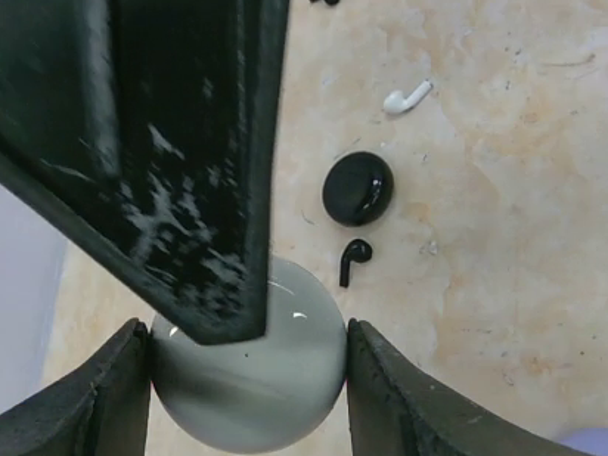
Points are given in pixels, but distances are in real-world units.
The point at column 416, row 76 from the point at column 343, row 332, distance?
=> Around 28.6 centimeters.
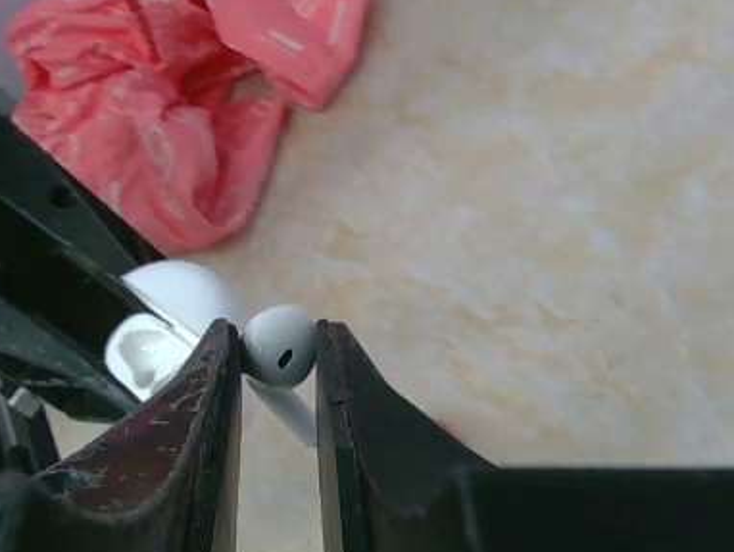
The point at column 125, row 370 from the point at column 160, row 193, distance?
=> Around 33.3 centimeters.
